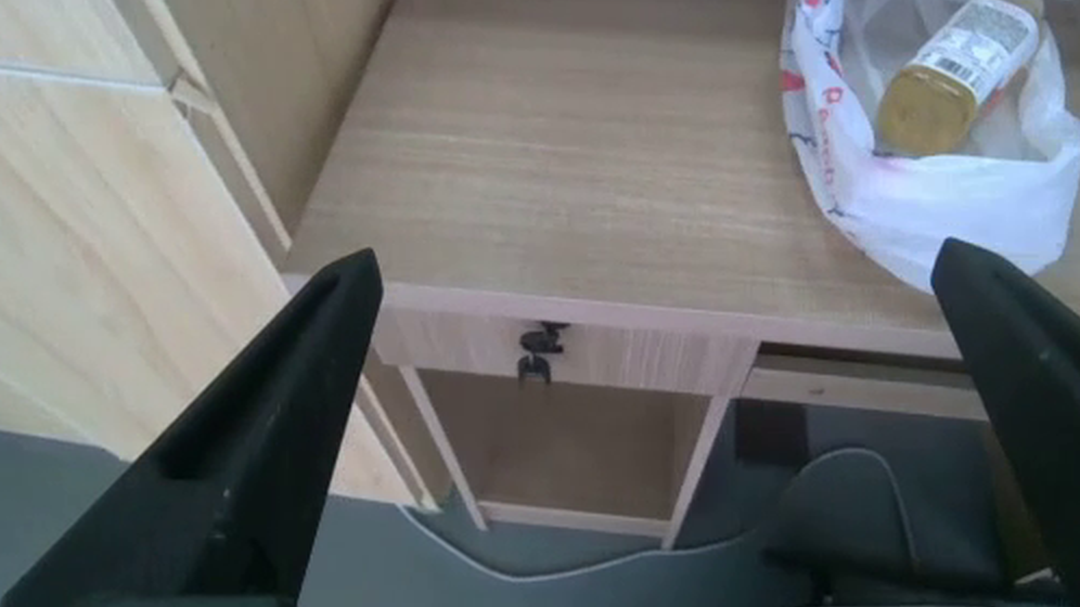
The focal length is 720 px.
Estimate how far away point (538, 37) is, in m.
0.599
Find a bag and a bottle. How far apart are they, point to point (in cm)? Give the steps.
Bag: pixel (990, 196), depth ~ 40.2 cm
Bottle: pixel (985, 44), depth ~ 50.7 cm
Gap across the image ~ 13.6 cm
Depth gap = 50.7 - 40.2 = 10.5 cm
Total distance = sqrt(gap across the image**2 + depth gap**2) = sqrt(13.6**2 + 10.5**2) = 17.2 cm
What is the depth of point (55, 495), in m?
1.143
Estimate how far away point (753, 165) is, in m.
0.523
